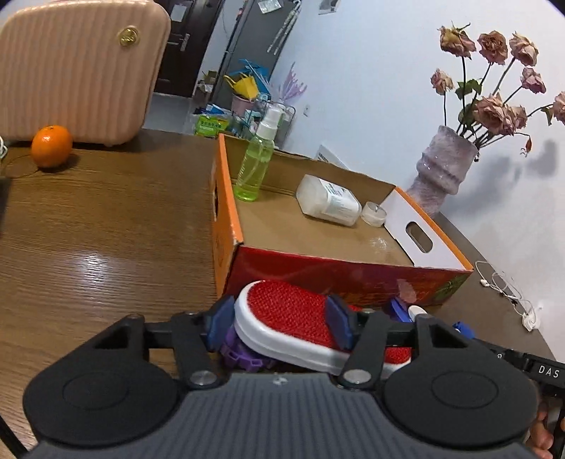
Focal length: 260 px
dist the point at 470,144 to the white bottle located at 328,205 (inches) = 18
green spray bottle pixel = 256,159
red cardboard box pixel = 339,279
